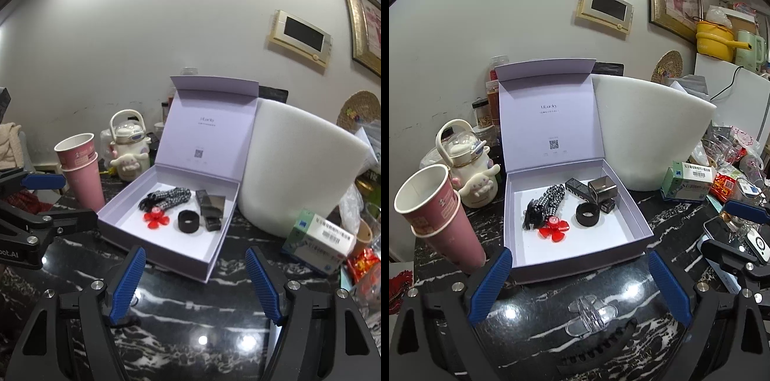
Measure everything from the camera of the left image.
How much more remote from the camera is the black-and-white checkered hair clip at (169,194) than the large white foam block at (295,169) (centimeters)? A rough figure will do. Spell it out.
Thirteen centimetres.

How much more remote from the camera is the red flower-shaped clip at (157,220) than the medicine carton at (320,243) (centimeters)? A rough figure will do. Spell it out.
Thirteen centimetres.

How much more remote from the camera is the point at (183,123) than the point at (214,270) (centimeters)? A rough figure will do. Spell it out.
Sixteen centimetres.

How much more remote from the camera is the point at (176,132) than the point at (52,176) (centimeters)? A rough figure will do. Spell it out.
Twenty-seven centimetres.

How much more remote from the camera is the point at (184,224) than the point at (309,295) (centimeters)? A rough figure will do. Spell it out.
Twenty-seven centimetres.

